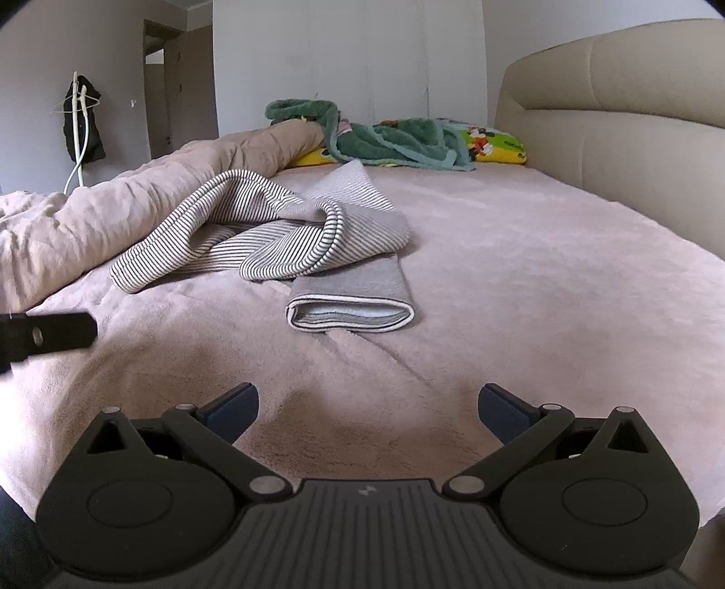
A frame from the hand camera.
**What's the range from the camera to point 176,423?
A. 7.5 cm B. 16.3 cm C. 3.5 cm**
A

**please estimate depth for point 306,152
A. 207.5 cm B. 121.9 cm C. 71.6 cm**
B

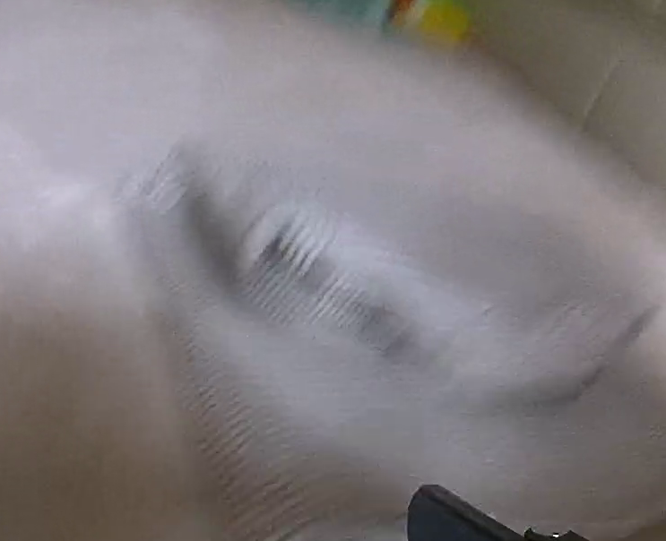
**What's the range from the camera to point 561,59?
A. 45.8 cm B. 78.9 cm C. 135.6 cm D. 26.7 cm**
C

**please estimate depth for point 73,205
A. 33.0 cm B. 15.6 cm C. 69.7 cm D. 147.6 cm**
A

